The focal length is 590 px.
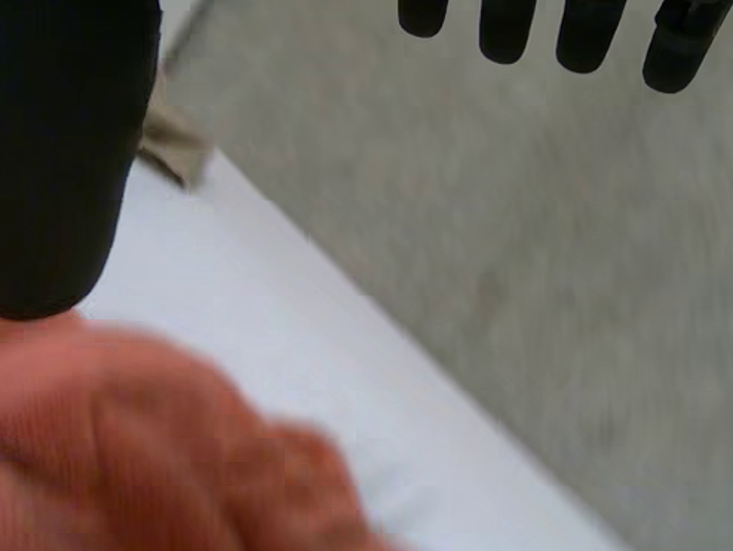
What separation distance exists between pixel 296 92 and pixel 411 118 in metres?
0.177

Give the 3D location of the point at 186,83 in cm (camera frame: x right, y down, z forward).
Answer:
(-26.4, -28.2, 86.9)

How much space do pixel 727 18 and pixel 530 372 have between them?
1.289 ft

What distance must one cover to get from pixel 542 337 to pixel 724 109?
0.917 feet

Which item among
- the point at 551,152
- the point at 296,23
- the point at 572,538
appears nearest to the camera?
the point at 572,538

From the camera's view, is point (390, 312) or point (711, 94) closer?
point (711, 94)

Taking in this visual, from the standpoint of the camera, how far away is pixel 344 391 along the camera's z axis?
17.51 inches

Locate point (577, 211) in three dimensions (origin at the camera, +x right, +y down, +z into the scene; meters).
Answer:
(0.217, -0.066, 0.588)

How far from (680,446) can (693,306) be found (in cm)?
13.0

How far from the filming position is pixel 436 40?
67.5cm

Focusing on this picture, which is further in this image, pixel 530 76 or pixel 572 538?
pixel 530 76

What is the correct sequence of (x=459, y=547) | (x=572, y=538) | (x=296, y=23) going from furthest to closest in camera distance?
(x=296, y=23) → (x=572, y=538) → (x=459, y=547)

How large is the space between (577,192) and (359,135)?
10.78 inches

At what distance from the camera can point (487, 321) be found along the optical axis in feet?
2.051

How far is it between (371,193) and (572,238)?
0.243 metres

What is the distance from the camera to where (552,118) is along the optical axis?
60.6 cm

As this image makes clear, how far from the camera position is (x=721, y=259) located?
52.1 cm

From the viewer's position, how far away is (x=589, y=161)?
1.920 ft

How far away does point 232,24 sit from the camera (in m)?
0.833

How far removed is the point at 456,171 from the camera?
0.654 m

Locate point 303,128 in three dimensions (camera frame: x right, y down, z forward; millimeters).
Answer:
(-81, -190, 760)

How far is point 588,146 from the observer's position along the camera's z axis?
0.587 m
